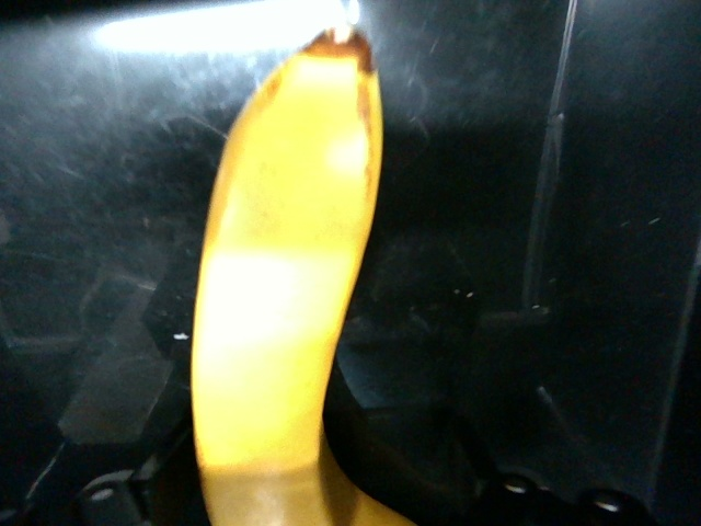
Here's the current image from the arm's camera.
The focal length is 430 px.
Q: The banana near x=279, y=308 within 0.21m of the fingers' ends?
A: Yes.
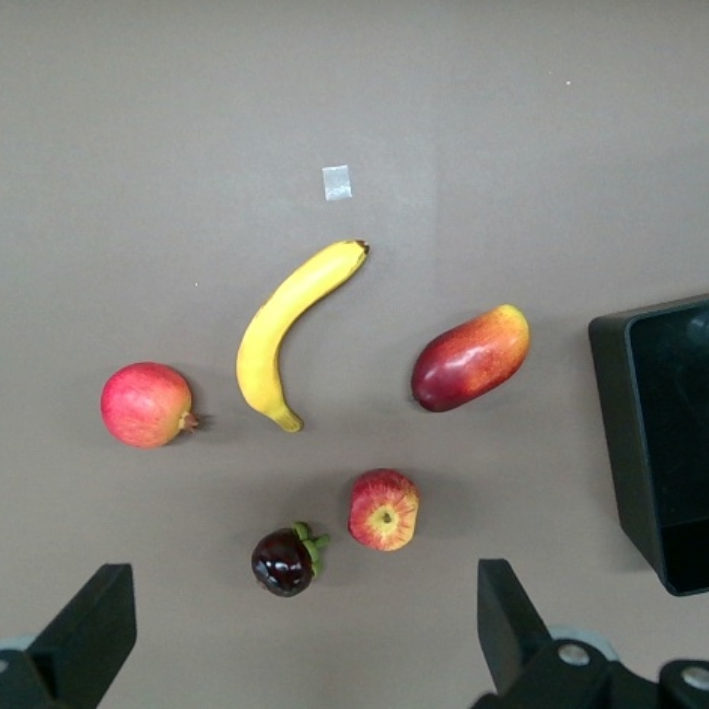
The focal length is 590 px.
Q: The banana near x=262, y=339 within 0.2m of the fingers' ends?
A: No.
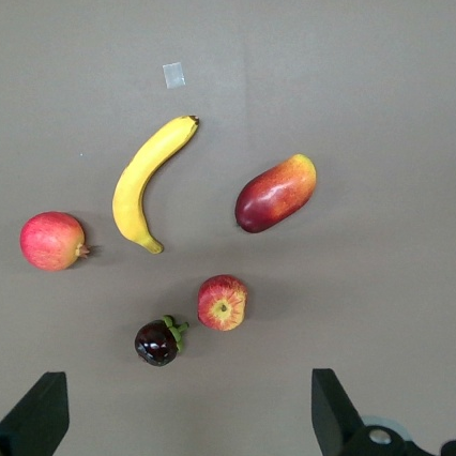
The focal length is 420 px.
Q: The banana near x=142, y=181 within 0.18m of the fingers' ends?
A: No.
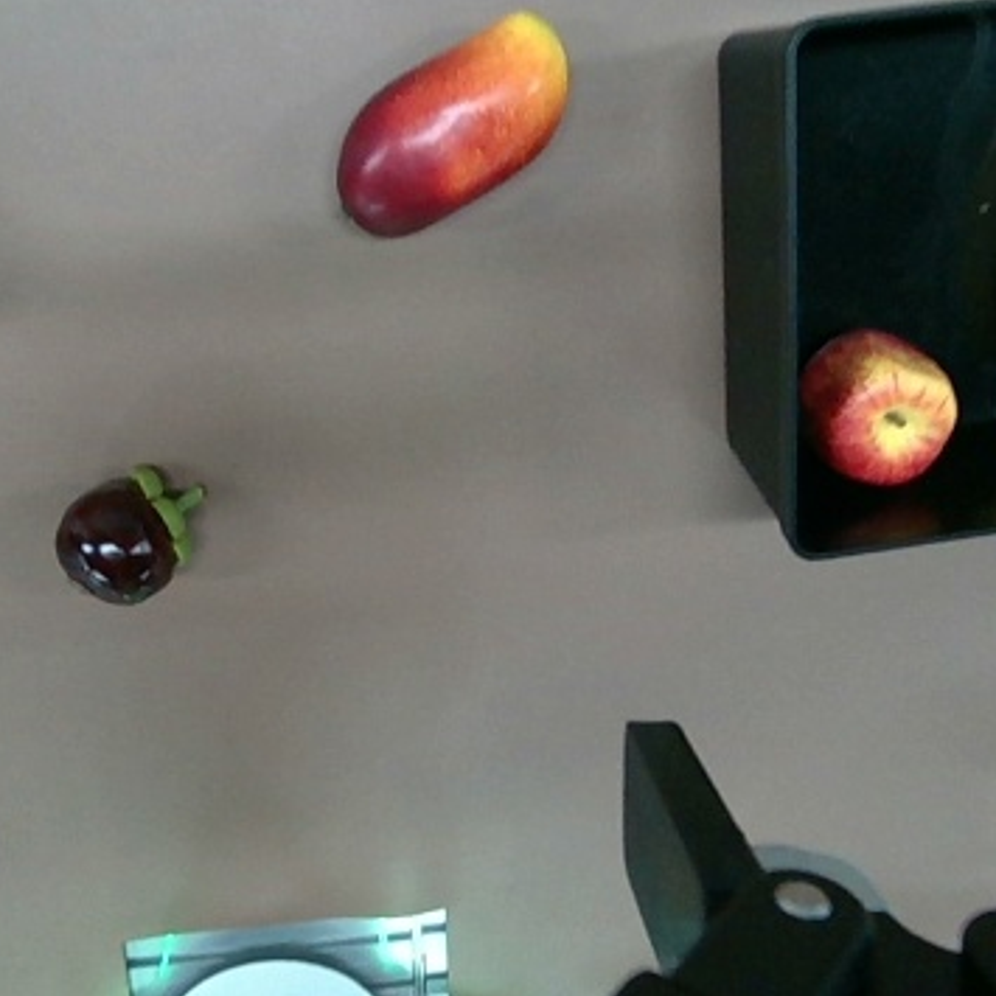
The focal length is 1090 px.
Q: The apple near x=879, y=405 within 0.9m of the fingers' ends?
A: Yes.
